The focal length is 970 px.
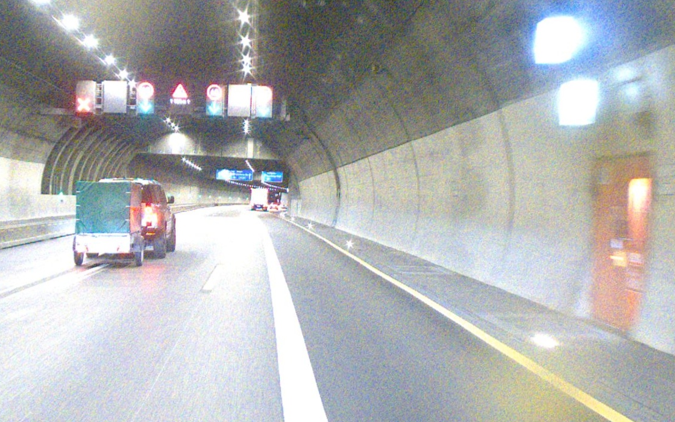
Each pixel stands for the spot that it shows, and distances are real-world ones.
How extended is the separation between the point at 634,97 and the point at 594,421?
546 cm

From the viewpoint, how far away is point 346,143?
4228 cm

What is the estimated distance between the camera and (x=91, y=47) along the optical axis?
4192 cm

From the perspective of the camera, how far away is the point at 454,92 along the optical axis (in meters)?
20.0

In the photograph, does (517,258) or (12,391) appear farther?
(517,258)

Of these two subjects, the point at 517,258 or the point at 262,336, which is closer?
the point at 262,336

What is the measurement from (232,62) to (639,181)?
37601 millimetres

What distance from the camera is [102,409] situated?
6.80 meters

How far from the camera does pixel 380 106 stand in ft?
97.0

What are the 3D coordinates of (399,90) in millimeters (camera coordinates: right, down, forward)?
(1611, -2966, 25195)

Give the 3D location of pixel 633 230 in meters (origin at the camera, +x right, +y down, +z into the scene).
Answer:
(3.50, 0.22, 11.71)

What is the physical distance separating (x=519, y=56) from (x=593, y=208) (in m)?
2.88

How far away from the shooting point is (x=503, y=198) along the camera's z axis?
1803 centimetres

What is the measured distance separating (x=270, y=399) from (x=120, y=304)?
6.74 metres

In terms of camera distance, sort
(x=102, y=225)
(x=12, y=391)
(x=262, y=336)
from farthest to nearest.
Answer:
(x=102, y=225) → (x=262, y=336) → (x=12, y=391)

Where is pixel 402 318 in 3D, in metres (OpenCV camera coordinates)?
(0.81, 1.28, 12.24)

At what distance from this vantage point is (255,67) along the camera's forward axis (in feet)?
146

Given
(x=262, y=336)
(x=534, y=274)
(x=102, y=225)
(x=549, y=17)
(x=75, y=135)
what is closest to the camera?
(x=262, y=336)

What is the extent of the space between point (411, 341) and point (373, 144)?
79.9ft

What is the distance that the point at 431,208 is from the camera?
25344mm

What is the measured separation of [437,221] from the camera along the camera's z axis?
79.7 ft

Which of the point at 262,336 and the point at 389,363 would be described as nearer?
the point at 389,363

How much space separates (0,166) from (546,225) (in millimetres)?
36796
